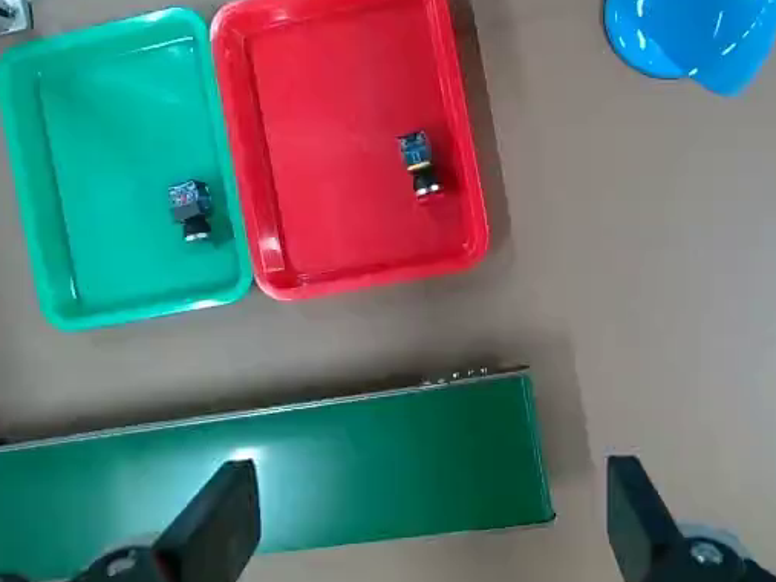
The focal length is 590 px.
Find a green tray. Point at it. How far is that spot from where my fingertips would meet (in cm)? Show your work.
Where the fingertips would meet: pixel (438, 460), depth ≈ 15.6 cm
Green tray: pixel (112, 118), depth ≈ 69.1 cm
Ahead = object depth - fingertip depth = 69.1 - 15.6 = 53.5 cm
Right of the fingertips ≈ -41.2 cm
Down from the fingertips ≈ -21.2 cm
Total distance = sqrt(ahead^2 + right^2 + down^2) = sqrt(53.5^2 + (-41.2)^2 + (-21.2)^2) = 70.8 cm
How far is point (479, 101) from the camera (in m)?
0.651
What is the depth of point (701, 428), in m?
0.643
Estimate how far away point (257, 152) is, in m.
0.668
